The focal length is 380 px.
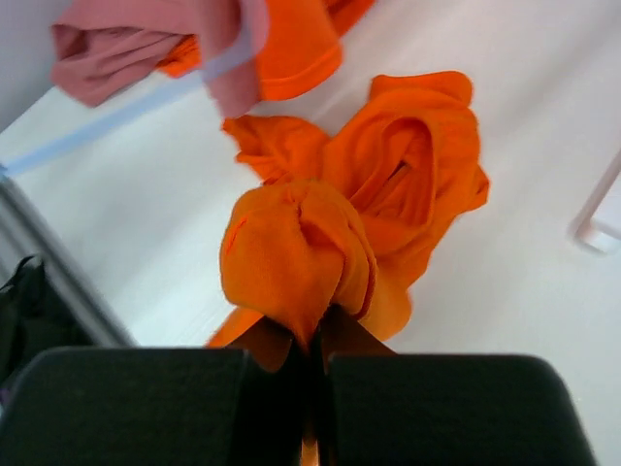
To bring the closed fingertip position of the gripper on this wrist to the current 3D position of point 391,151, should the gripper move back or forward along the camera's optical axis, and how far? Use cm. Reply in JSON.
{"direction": "forward", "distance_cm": 16.5}

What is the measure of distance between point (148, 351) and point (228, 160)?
1.347 feet

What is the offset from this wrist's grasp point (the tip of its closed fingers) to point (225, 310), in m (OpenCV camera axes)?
(-0.087, 0.057, 0.226)

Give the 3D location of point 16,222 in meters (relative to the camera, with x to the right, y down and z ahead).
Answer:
(-0.357, -0.015, 0.448)

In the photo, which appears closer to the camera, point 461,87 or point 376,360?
point 376,360

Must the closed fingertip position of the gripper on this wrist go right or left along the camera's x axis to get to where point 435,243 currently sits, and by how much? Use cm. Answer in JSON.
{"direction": "right", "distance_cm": 10.3}

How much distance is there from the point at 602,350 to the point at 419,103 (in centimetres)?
25.7

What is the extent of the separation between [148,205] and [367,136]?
259 mm

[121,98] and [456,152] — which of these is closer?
[456,152]

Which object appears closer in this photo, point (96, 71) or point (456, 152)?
point (456, 152)

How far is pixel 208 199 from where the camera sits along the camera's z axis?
41.5 cm

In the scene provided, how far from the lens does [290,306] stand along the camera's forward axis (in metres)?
0.095

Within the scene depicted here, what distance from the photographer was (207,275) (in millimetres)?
390

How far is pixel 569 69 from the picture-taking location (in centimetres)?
39.3

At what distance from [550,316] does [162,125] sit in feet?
1.499

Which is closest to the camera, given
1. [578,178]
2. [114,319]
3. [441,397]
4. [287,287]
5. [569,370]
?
[441,397]

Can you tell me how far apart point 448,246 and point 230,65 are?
0.245 meters

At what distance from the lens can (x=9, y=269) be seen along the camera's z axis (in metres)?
0.426

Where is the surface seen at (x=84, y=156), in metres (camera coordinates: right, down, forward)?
(-0.282, -0.097, 0.461)

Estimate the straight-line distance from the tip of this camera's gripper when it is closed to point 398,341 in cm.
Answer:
22.0

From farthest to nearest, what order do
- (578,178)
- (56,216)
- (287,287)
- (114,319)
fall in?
(56,216)
(114,319)
(578,178)
(287,287)

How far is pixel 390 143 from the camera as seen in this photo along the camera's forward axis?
31.5 cm

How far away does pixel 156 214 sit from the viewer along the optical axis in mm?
421

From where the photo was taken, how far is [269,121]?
364 mm

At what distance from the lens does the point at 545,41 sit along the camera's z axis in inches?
16.03

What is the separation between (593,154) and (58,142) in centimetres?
60.5

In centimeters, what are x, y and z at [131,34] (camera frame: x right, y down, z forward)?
(-22.0, -24.1, 44.9)
